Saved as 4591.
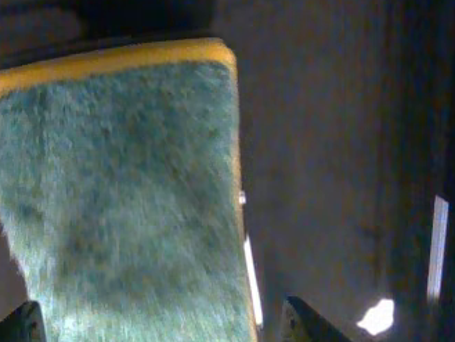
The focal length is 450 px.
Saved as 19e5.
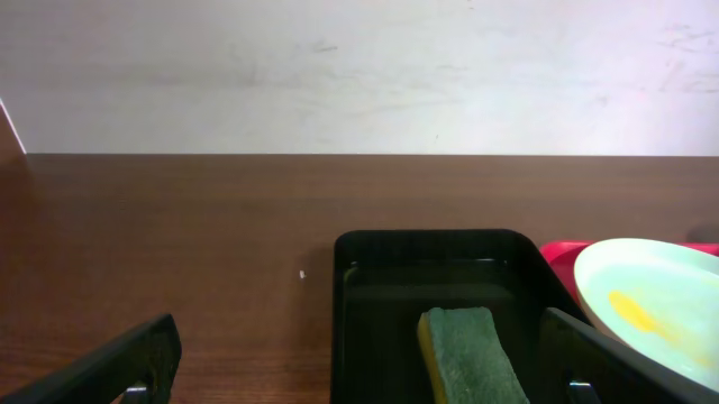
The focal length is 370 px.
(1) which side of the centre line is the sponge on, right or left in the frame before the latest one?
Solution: left
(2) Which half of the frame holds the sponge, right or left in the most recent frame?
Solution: right
